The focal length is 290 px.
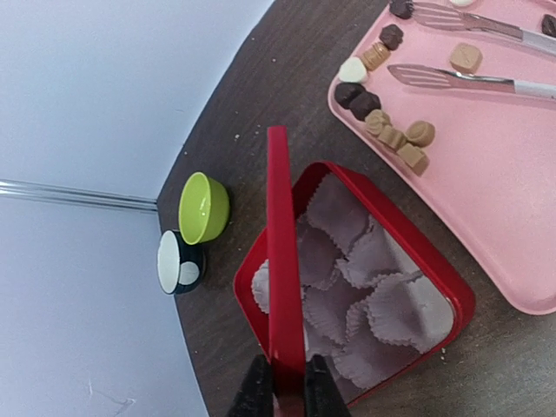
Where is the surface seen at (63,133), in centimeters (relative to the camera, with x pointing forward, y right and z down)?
(51.3, -50.3, -18.9)

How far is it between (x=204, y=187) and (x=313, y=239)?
9.71 inches

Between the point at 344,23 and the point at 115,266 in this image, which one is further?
the point at 115,266

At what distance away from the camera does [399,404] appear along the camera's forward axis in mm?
222

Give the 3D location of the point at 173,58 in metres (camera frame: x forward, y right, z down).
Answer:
(0.499, -0.226, -0.318)

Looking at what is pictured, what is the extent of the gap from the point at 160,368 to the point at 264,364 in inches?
22.85

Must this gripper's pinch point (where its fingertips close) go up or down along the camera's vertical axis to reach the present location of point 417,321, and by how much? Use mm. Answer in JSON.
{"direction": "down", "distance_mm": 32}

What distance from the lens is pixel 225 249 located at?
459 mm

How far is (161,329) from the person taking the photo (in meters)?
0.590

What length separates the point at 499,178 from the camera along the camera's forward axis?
0.184 meters

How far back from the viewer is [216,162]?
51.0cm

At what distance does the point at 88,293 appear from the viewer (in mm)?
532

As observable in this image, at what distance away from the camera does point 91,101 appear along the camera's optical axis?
492 mm

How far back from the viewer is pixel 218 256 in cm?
47.3

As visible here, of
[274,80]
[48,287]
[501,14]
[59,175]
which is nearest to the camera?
[501,14]

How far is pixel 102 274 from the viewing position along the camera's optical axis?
0.583 metres

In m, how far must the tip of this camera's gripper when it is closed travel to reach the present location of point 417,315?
0.162

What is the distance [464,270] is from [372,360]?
111 mm

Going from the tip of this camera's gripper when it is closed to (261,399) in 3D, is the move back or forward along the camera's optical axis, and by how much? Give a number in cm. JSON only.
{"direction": "back", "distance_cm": 2.8}

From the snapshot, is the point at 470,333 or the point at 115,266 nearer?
the point at 470,333

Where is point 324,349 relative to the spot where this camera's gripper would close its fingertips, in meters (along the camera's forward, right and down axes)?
(0.174, 0.037, 0.078)

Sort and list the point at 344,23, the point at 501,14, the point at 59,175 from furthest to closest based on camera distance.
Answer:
the point at 59,175 > the point at 344,23 > the point at 501,14

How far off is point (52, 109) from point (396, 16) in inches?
25.56

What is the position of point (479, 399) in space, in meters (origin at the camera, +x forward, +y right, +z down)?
(0.171, 0.158, 0.149)

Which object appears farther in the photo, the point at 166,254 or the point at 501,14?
the point at 166,254

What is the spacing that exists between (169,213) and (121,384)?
15.91 inches

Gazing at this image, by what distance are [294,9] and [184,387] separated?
745 mm
